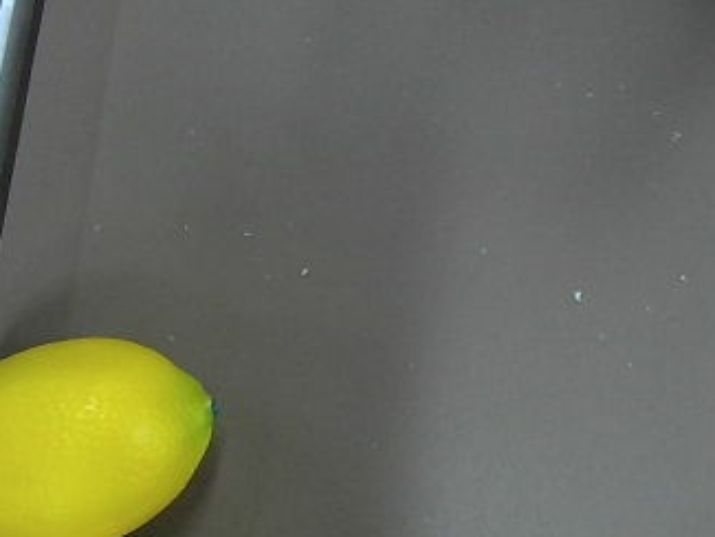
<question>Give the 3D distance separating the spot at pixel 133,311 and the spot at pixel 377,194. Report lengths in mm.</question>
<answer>98 mm</answer>
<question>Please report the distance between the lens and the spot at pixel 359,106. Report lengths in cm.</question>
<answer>36.1 cm</answer>
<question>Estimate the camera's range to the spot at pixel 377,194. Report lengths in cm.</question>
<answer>36.3 cm</answer>
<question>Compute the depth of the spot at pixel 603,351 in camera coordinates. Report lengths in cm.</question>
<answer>35.6 cm</answer>
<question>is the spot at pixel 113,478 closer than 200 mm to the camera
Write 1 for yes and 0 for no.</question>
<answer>0</answer>
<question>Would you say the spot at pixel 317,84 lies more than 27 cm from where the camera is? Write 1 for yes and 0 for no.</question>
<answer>1</answer>
